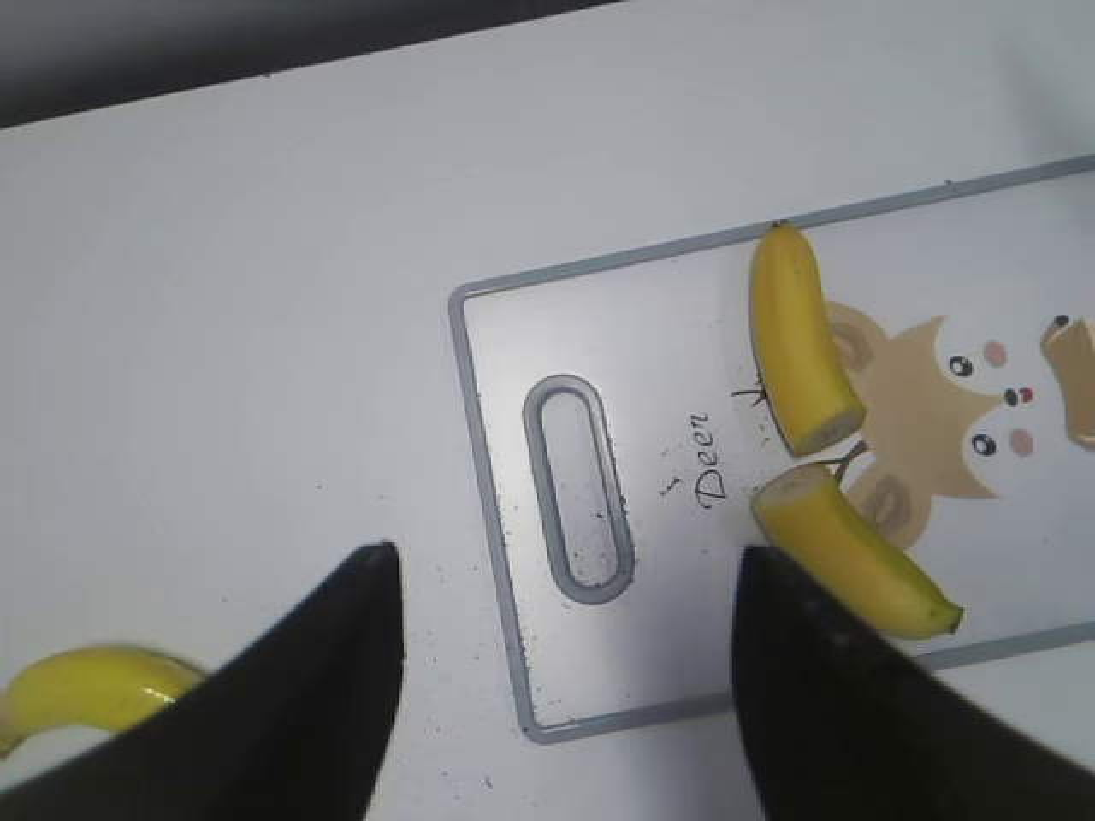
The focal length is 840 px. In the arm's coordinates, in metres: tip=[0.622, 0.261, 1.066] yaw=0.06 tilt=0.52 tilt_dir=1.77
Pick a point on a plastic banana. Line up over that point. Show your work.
Plastic banana: at (804, 512)
Going straight down, the gripper lands at: (604, 545)
Offset right in the image ≈ 0.084 m
Offset up in the image ≈ 0.016 m
Image right, in the arm's axes = (cos(yaw), sin(yaw)) = (cos(0.06), sin(0.06)) = (0.998, 0.060)
Image up, in the arm's axes = (-sin(yaw), cos(yaw)) = (-0.060, 0.998)
Move = offset right × image right + offset up × image up = 0.084 × (0.998, 0.060) + 0.016 × (-0.060, 0.998) = (0.083, 0.021) m
New position = tip + move = (0.622, 0.261) + (0.083, 0.021) = (0.705, 0.282) m
Distance to move = √(0.083² + 0.021²) = 0.086 m
Lined up to begin with (within 0.02 m)? 0.086 ≥ 0.02, so no
